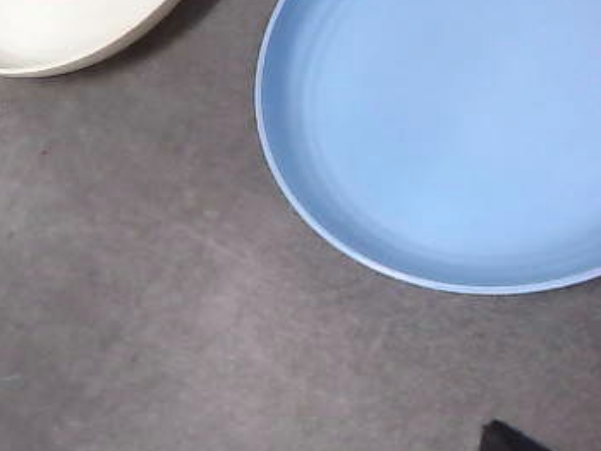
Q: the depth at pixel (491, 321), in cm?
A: About 31.6 cm.
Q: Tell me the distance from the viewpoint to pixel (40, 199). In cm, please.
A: About 39.0 cm.
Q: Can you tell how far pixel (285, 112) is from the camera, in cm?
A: About 35.6 cm.
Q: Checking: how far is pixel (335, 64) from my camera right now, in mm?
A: About 369 mm.
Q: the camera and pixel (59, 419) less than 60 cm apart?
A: Yes.
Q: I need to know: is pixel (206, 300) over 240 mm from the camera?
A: Yes.
